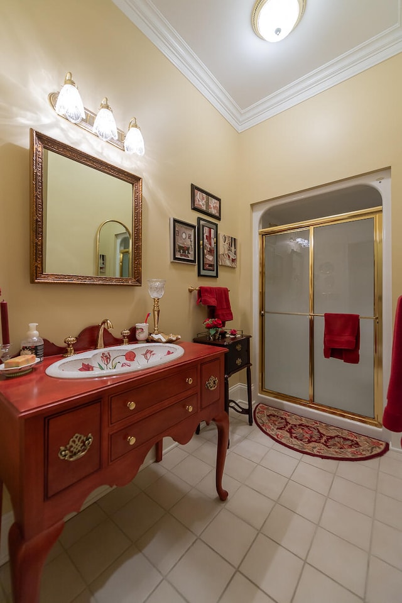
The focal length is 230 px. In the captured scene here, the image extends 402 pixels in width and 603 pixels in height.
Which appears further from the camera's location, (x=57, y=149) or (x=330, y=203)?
(x=330, y=203)

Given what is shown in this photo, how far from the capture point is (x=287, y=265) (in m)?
2.62

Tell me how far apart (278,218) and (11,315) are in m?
3.56

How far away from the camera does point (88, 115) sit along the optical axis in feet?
4.32

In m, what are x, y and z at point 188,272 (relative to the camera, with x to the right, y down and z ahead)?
(-0.11, -0.25, 1.98)

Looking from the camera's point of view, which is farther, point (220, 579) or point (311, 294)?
point (311, 294)

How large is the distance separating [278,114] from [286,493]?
3230 millimetres

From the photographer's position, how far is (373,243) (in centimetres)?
206

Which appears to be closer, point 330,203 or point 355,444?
point 355,444

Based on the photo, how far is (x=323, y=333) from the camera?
2.41m

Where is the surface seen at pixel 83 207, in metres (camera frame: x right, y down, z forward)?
(-0.66, -0.53, 1.31)

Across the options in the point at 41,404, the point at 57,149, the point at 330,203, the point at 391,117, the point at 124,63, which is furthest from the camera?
the point at 330,203

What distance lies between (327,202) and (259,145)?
141cm

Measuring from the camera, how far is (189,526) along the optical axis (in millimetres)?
1207

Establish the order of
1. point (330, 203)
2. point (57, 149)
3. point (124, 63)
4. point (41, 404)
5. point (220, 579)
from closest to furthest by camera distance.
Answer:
point (41, 404), point (220, 579), point (57, 149), point (124, 63), point (330, 203)

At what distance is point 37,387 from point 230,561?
114 cm

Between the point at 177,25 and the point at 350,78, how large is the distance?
1482 millimetres

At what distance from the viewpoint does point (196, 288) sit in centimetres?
204

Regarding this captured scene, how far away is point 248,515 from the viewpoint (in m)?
1.27

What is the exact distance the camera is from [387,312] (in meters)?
1.89

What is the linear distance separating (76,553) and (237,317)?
210 cm

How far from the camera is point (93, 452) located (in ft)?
2.53

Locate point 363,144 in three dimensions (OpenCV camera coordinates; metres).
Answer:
(1.35, -1.30, 1.93)
